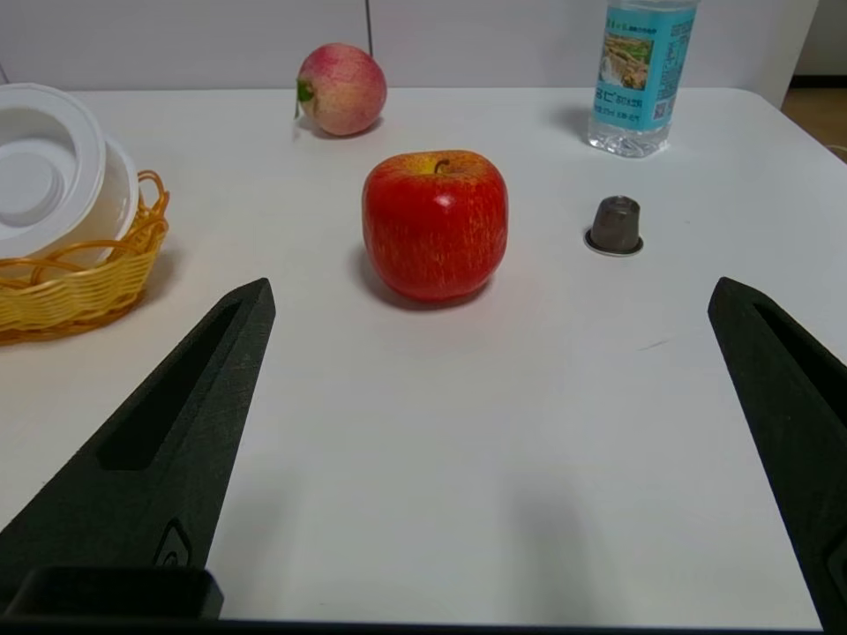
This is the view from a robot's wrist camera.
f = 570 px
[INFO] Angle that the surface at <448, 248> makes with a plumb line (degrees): 6
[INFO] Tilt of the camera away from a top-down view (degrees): 52
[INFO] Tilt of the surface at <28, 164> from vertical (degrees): 56
